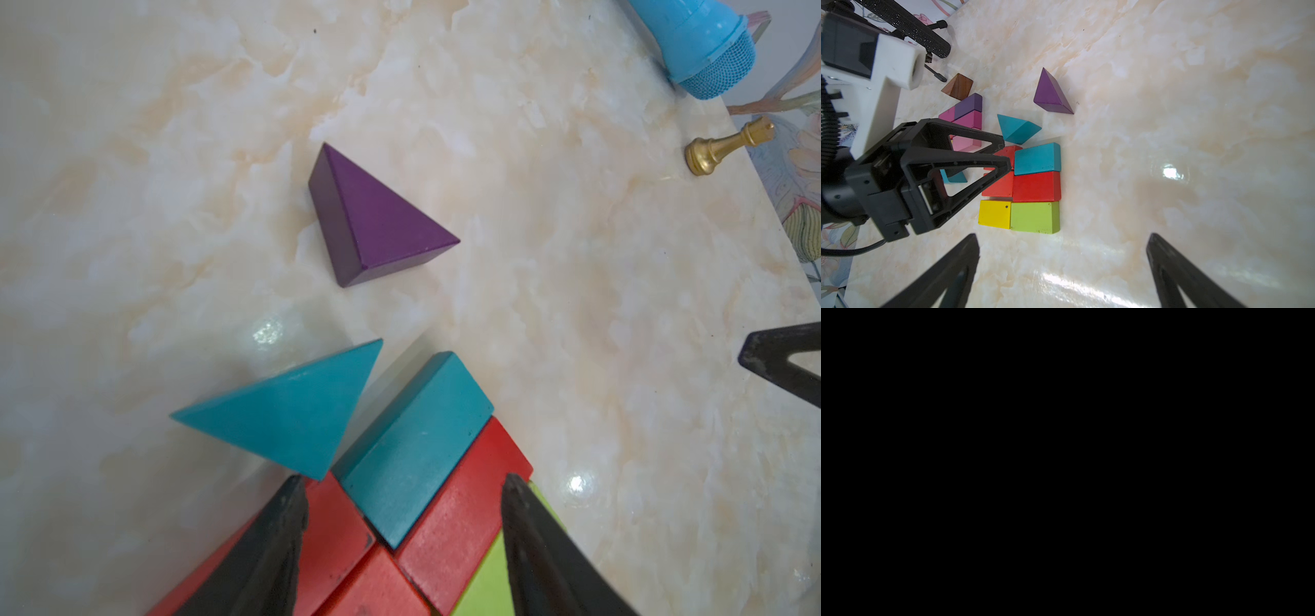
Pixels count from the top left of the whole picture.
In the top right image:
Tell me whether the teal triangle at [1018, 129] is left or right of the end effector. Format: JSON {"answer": "left"}
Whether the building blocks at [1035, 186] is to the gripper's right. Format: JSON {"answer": false}
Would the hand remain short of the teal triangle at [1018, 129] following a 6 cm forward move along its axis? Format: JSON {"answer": true}
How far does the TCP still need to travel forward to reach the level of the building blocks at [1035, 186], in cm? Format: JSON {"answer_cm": 9.6}
